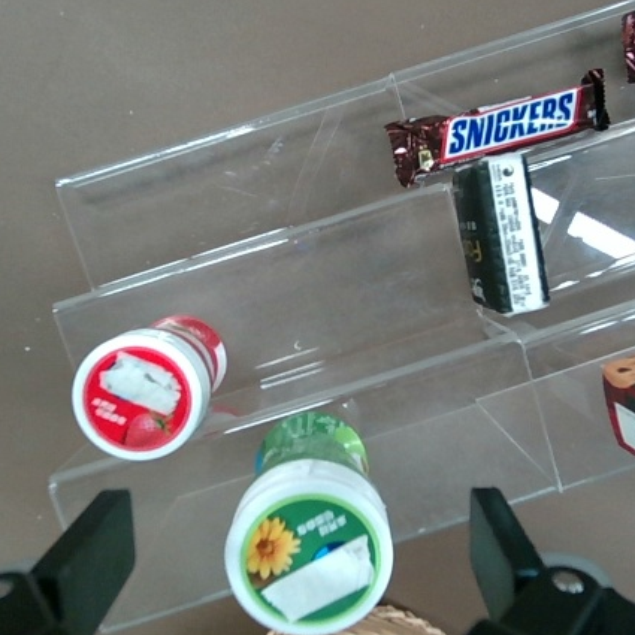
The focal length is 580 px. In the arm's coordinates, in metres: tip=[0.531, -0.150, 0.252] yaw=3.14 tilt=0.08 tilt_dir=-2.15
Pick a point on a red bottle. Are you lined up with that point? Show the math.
Red bottle: pixel (142, 384)
Going straight down, the gripper lands at: (313, 348)
Gap right in the image ~ -0.069 m
Gap up in the image ~ 0.013 m (as if seen from straight overhead; perspective puts the point's pixel below the landing spot)
Image right, in the arm's axes = (cos(yaw), sin(yaw)) = (cos(3.14), sin(3.14)) = (-1.000, 0.002)
Image up, in the arm's axes = (-sin(yaw), cos(yaw)) = (-0.002, -1.000)
Move = gap right * image right + gap up * image up = -0.069 * (-1.000, 0.002) + 0.013 * (-0.002, -1.000) = (0.069, -0.013) m
New position = tip + move = (0.531, -0.150) + (0.069, -0.013) = (0.600, -0.163) m
Length of the move = sqrt(0.069**2 + (-0.013)**2) = 0.070 m
Lined up (within 0.02 m)? 0.070 >= 0.02, so no
